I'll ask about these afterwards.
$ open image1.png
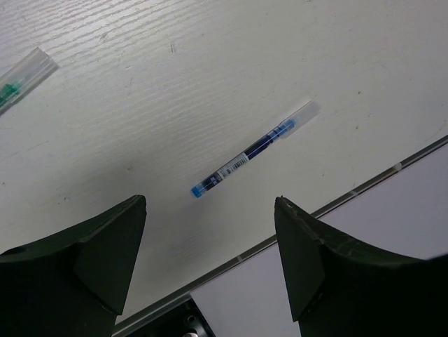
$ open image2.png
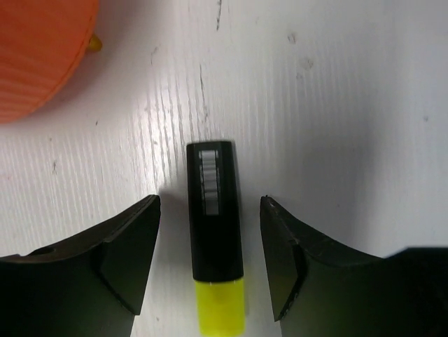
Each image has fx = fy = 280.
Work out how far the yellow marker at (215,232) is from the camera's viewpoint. About 142 mm from the camera.
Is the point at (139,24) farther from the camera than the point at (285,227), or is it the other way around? The point at (139,24), it's more distant.
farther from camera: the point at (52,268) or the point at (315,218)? The point at (315,218) is more distant.
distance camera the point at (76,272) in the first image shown The camera is 80 mm from the point at (76,272) in the first image shown.
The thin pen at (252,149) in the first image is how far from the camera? The camera is 250 mm from the thin pen at (252,149) in the first image.
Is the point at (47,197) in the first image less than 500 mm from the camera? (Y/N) Y
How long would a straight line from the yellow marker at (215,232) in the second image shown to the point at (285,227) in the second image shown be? I get 52 mm.
